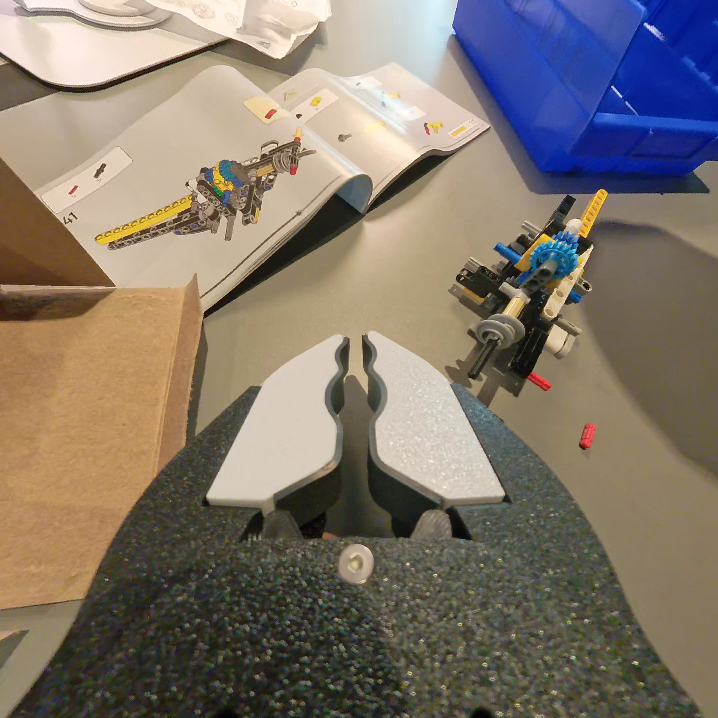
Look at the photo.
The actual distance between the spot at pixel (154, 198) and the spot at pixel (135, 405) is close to 4.9 inches.
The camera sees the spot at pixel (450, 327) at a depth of 7.6 inches.
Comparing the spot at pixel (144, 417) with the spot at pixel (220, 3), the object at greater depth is the spot at pixel (220, 3).
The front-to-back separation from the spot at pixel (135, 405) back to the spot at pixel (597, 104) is 2.9 inches.
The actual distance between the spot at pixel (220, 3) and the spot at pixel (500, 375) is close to 16.4 inches.
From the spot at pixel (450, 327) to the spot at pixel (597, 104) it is 7.7 inches.
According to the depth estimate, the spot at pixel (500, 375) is 7.2 inches from the camera.
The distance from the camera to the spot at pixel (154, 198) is 7.0 inches.
